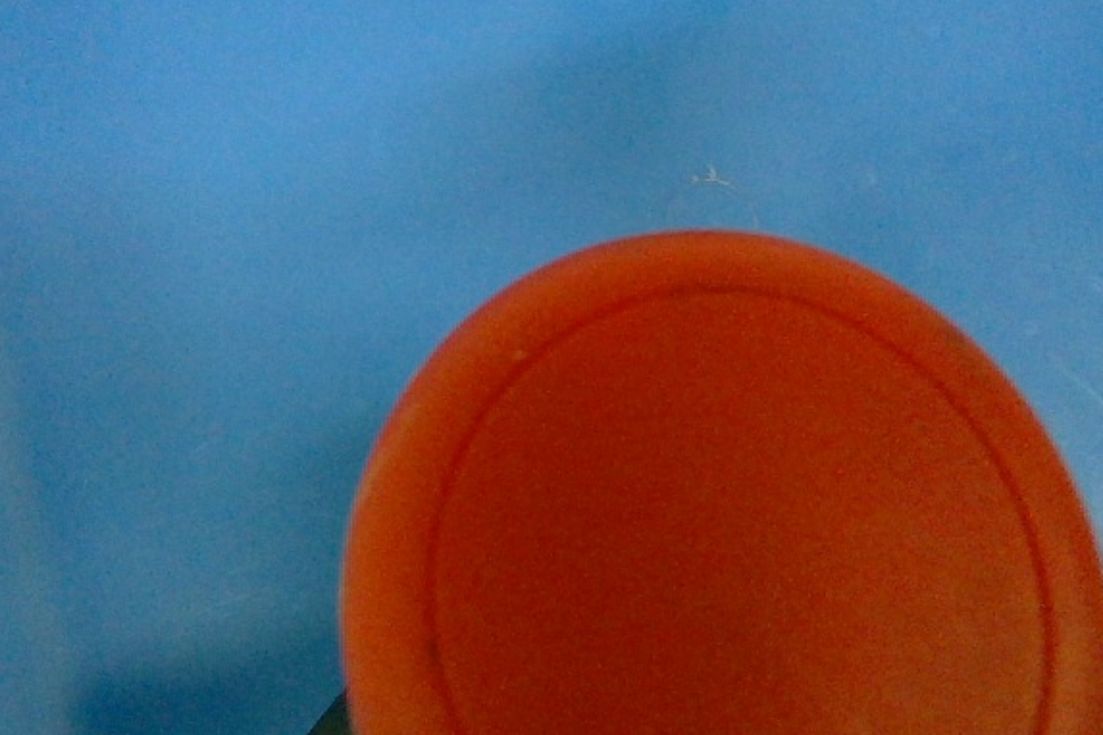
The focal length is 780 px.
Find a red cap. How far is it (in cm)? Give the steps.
Position in the image: (732, 506)
Opposite edges: (359, 494), (1078, 494)
Size in pixels = 1078 − 359 = 719 px
Actual size ≈ 6.0 cm
Distance = focal length × actual size / size in pixels = 780 × 6.0 / 719 = 6.5 cm
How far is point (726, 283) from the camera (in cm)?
6.8
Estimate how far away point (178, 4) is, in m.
0.132
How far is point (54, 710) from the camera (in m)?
0.100
